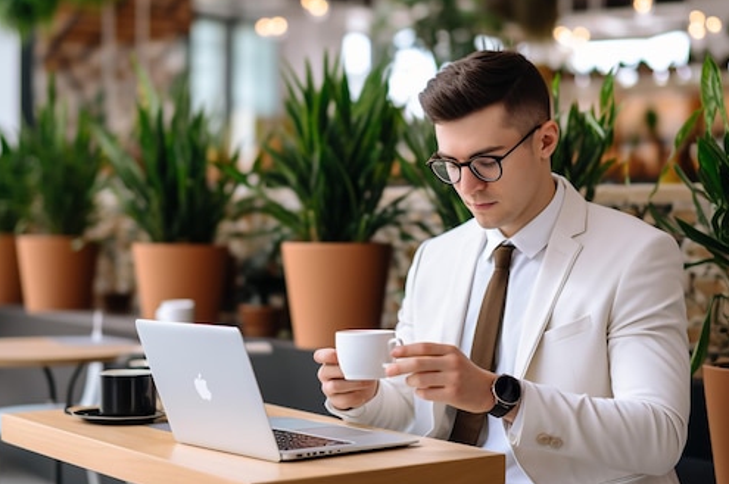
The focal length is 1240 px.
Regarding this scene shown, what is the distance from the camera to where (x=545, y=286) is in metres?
2.30

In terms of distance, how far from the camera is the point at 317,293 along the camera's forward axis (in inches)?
161

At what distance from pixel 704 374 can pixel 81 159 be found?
13.4ft

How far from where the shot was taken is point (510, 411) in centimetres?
202

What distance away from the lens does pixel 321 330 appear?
13.5ft

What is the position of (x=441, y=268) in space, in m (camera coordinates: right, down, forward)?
(0.16, 0.06, 2.59)

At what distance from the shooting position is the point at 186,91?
16.8 ft

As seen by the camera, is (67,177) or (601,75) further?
(601,75)

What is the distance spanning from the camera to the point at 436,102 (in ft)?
7.45

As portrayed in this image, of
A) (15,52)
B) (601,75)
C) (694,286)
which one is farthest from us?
(15,52)

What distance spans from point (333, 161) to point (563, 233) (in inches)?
72.4

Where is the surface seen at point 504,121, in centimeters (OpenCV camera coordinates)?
(25, -22, 226)

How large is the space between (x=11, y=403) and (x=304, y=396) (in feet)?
8.92

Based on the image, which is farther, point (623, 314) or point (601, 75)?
point (601, 75)

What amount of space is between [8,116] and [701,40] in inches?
210

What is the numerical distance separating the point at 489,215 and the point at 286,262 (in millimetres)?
1977

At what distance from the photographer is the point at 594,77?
25.8 feet

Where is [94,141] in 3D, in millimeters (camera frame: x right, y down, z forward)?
(-1407, -523, 6496)

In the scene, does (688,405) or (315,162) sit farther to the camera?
(315,162)

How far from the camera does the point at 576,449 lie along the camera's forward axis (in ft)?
6.64

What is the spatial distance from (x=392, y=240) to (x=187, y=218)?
37.5 inches

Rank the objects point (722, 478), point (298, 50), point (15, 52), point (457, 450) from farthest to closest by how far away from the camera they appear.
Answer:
1. point (298, 50)
2. point (15, 52)
3. point (722, 478)
4. point (457, 450)

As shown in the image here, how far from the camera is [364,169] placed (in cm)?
414
